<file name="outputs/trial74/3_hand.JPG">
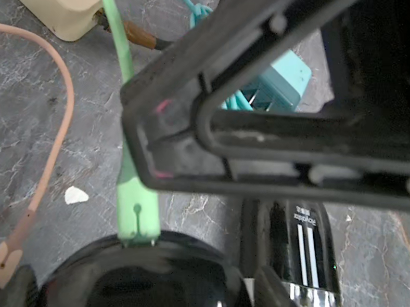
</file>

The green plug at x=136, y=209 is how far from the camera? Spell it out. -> eight centimetres
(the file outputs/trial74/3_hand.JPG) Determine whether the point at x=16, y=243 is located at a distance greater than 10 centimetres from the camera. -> yes
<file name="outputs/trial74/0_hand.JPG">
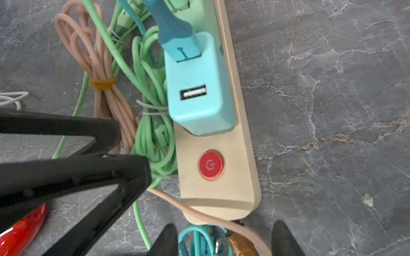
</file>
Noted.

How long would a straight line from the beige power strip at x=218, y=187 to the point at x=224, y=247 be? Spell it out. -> five centimetres
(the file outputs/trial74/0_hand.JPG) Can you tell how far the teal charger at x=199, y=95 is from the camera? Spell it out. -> eleven centimetres
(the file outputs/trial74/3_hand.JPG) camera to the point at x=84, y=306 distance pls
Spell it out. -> seven centimetres
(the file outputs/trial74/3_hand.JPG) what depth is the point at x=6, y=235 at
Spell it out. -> sixteen centimetres
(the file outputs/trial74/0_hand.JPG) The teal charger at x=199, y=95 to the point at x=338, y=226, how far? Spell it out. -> twelve centimetres
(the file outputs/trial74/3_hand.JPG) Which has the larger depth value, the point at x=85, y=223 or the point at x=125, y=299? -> the point at x=85, y=223
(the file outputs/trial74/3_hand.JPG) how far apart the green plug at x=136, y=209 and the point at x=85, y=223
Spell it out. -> eleven centimetres
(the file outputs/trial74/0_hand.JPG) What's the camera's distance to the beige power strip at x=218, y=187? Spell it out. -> thirteen centimetres
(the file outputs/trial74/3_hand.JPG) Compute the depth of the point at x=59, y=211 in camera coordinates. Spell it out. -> seventeen centimetres
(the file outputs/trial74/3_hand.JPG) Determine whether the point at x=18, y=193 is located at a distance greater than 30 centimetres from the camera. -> no
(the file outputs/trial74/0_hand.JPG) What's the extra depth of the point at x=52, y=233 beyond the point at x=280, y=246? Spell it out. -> thirteen centimetres
